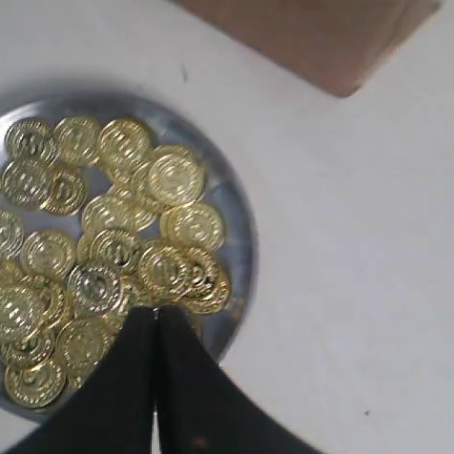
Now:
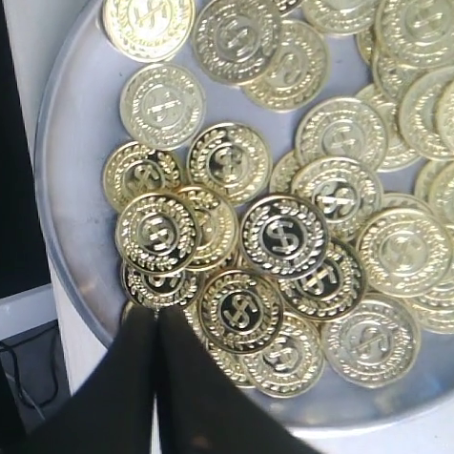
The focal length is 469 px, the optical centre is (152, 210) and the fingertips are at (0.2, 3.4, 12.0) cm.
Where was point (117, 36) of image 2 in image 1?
out of view
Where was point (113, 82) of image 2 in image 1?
out of view
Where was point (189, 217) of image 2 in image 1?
[31, 295]
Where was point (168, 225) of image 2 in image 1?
[18, 304]
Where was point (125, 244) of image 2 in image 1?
out of view
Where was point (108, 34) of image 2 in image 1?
out of view
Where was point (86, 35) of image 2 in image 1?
out of view
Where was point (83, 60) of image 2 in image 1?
out of view
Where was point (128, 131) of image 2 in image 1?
out of view
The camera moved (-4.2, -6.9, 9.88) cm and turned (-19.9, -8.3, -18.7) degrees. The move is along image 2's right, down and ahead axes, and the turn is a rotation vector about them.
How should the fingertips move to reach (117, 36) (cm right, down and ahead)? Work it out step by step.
Match in image 1: out of view, so can't triangulate
Depth by eye ≈ 17.7 cm
Right of the camera = (x - centre x) * depth / focal length = (117 - 152) * 17.7 / 469 = -1.3 cm
Down from the camera = (y - centre y) * depth / focal length = (36 - 210) * 17.7 / 469 = -6.6 cm
From the fingertips = (right, down, depth) - fingertips = (-1.3, -6.6, 17.7) - (0.2, 3.4, 12.0) = (-1.5, -10.0, 5.7) cm
Between the fingers? no
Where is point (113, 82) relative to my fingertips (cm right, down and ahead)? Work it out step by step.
Match in image 1: out of view, so can't triangulate
Depth by eye ≈ 18.4 cm
Right of the camera = (x - centre x) * depth / focal length = (113 - 152) * 18.4 / 469 = -1.5 cm
Down from the camera = (y - centre y) * depth / focal length = (82 - 210) * 18.4 / 469 = -5.0 cm
From the fingertips = (right, down, depth) - fingertips = (-1.5, -5.0, 18.4) - (0.2, 3.4, 12.0) = (-1.7, -8.4, 6.4) cm
Between the fingers? no
